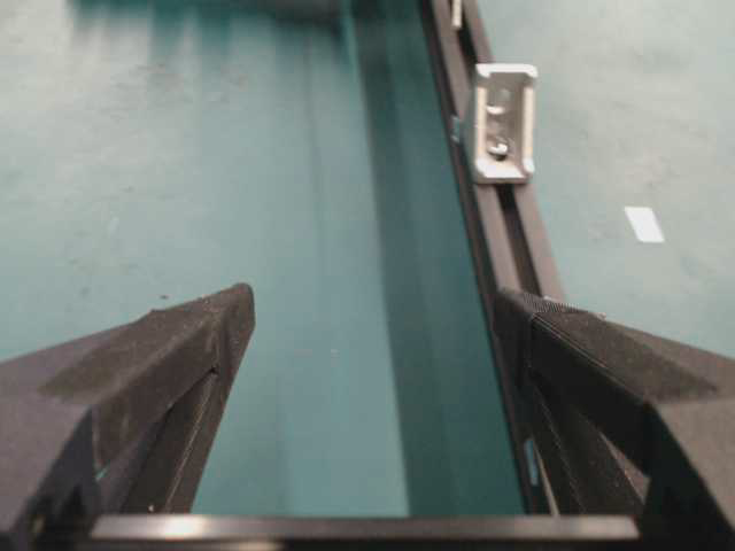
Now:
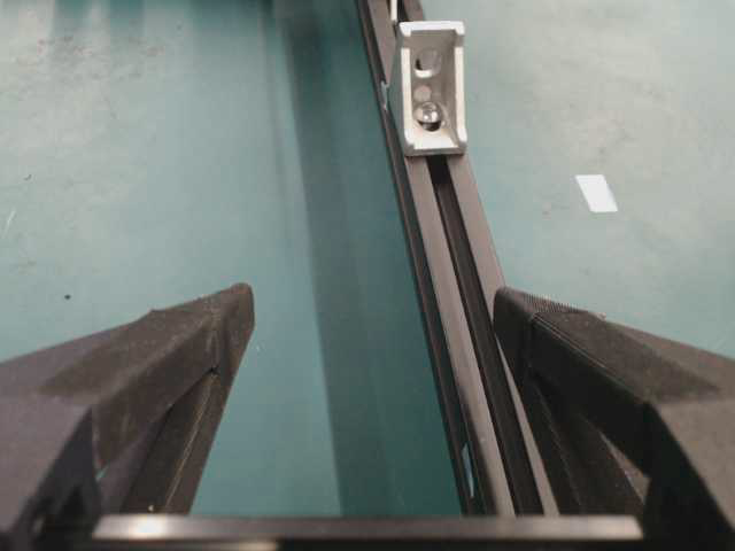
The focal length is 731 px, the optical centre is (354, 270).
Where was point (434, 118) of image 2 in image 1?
[504, 150]
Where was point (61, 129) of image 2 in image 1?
[156, 146]
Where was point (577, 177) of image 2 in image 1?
[626, 209]
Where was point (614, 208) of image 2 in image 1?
[661, 238]
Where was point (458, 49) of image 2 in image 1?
[529, 90]
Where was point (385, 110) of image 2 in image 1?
[455, 141]
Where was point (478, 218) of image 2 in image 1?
[541, 242]
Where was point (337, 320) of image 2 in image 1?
[406, 329]
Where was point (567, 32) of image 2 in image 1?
[618, 74]
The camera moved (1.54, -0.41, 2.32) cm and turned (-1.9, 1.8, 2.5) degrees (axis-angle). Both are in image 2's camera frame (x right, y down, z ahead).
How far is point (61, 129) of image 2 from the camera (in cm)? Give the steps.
Match in image 1: (156, 146)
Lens distortion: small
Corrected for the turn = (156, 146) rotated by (1.9, -1.8, -2.5) degrees = (124, 129)
Parallax in x = 124 − 61 = 63 px
Pixels from centre = 124 − 354 = -230 px
Depth = (focal length × move right − pixels from centre × move ahead) / parallax = (731 × 1.54 − (-230) × 2.32) / 63 = (1125.74 − (-533.6)) / 63 = 1659.34 / 63 = 26.3 cm
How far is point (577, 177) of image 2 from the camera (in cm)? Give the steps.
Match in image 1: (626, 209)
Lens distortion: small
Corrected for the turn = (626, 209) rotated by (1.9, -1.8, -2.5) degrees = (598, 174)
Parallax in x = 598 − 577 = 21 px
Pixels from centre = 598 − 354 = 244 px
Depth = (focal length × move right − pixels from centre × move ahead) / parallax = (731 × 1.54 − 244 × 2.32) / 21 = (1125.74 − 566.08) / 21 = 559.66 / 21 = 26.7 cm
